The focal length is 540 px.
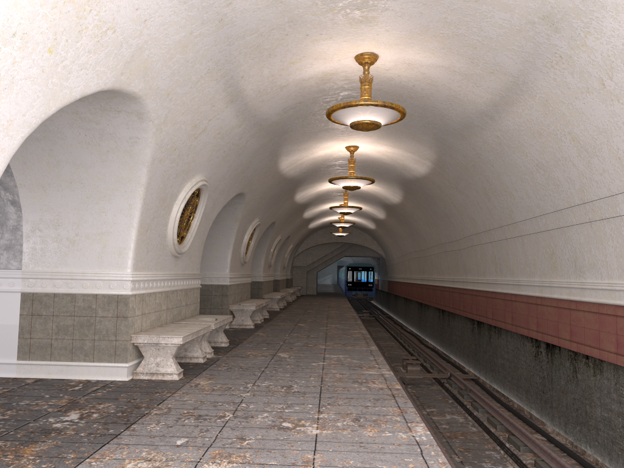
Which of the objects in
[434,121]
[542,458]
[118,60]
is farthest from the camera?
[434,121]

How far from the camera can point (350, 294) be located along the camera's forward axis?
38.0 meters

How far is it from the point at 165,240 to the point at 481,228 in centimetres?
663

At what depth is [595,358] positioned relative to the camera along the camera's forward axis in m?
6.86

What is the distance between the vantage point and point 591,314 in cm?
678

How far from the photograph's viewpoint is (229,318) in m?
9.14

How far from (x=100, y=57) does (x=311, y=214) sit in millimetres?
18126

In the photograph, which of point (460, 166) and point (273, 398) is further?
point (460, 166)

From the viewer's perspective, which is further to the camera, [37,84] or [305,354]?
[305,354]

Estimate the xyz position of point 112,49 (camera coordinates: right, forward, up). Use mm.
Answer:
(-1540, 4171, 1423)

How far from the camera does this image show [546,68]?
5584mm

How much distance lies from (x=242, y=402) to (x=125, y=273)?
2.15 m

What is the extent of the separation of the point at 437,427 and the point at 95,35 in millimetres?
7422

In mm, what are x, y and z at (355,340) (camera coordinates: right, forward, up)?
(836, 10370, -2041)

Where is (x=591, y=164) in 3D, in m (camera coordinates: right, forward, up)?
(3.16, 6.11, 0.79)

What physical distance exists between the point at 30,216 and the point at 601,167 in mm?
6505

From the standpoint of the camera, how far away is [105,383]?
5.97 m

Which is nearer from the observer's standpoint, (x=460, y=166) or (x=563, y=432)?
(x=563, y=432)

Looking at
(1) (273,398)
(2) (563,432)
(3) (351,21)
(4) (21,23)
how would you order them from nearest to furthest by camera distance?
(4) (21,23)
(1) (273,398)
(3) (351,21)
(2) (563,432)

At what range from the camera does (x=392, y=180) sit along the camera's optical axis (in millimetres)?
14404

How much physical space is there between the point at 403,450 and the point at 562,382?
4.96 metres

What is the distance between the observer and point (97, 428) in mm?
4285

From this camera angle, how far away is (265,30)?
5564 millimetres
